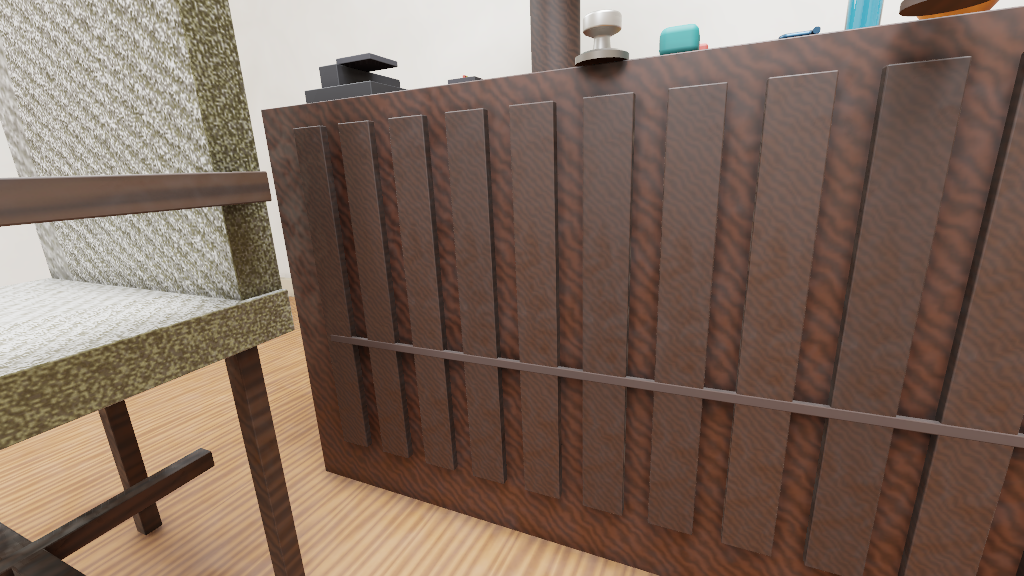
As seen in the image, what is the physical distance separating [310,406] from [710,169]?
1.24m

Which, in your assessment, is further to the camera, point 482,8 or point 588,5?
point 482,8

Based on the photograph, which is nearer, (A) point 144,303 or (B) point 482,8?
(A) point 144,303

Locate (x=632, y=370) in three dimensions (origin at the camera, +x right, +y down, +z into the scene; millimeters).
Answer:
(178, 122, 646)

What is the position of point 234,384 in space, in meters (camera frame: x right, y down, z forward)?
(-0.376, 0.131, 0.595)

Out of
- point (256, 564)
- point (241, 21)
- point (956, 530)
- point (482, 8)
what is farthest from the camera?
point (241, 21)

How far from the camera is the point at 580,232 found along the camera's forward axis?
24.57 inches

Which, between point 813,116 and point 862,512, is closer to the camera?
point 813,116

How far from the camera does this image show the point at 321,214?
2.606ft

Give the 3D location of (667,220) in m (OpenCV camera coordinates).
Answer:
(0.199, -0.086, 0.560)

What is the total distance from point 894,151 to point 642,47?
1274mm

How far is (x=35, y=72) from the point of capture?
60.3cm

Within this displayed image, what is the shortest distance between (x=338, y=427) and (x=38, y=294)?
53.1 cm

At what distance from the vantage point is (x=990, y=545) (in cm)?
52.1

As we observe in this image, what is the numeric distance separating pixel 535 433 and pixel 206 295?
1.709 feet

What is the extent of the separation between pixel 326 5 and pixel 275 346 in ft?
5.03

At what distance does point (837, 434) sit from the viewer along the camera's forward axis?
544 mm

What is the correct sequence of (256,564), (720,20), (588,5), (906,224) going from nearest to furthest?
1. (906,224)
2. (256,564)
3. (720,20)
4. (588,5)

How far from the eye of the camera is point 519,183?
627 mm

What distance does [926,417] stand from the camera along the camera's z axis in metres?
0.51

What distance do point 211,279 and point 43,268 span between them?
1907 millimetres

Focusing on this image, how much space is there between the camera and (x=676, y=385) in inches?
24.04

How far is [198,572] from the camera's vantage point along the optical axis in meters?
0.76
